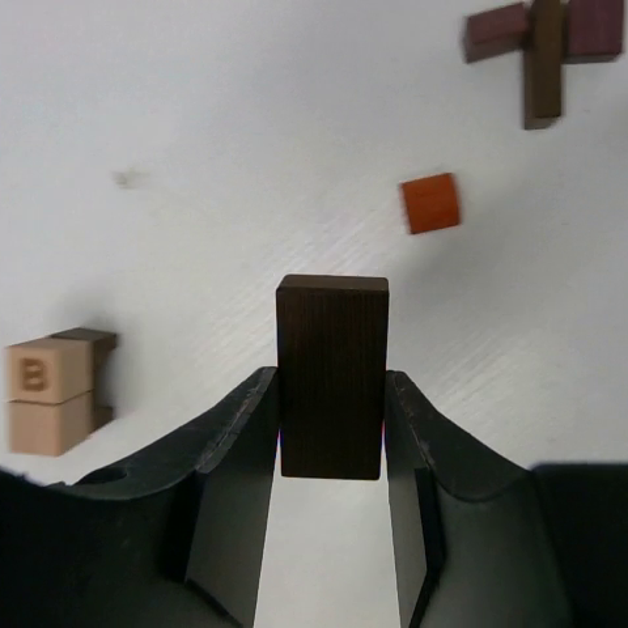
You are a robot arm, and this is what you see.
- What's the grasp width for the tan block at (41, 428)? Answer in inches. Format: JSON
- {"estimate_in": 1.1}
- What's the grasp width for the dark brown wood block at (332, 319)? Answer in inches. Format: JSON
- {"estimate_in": 1.1}
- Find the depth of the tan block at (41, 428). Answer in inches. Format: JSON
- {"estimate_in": 10.8}
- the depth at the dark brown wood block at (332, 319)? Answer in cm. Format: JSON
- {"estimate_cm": 13.3}
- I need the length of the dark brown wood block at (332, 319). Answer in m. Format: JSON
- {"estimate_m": 0.059}
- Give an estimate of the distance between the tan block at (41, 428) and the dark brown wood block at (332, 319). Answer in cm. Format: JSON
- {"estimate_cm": 22.4}
